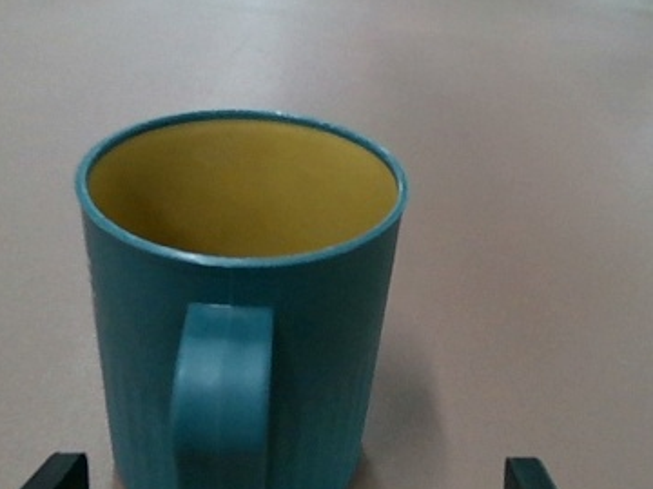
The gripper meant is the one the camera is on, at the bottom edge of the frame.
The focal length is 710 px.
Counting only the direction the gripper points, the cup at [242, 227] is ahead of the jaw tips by 61 millimeters.
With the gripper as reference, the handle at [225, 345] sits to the left.
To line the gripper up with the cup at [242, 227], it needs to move 21 millimeters left.
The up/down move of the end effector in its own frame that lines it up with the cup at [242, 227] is 50 millimeters up.
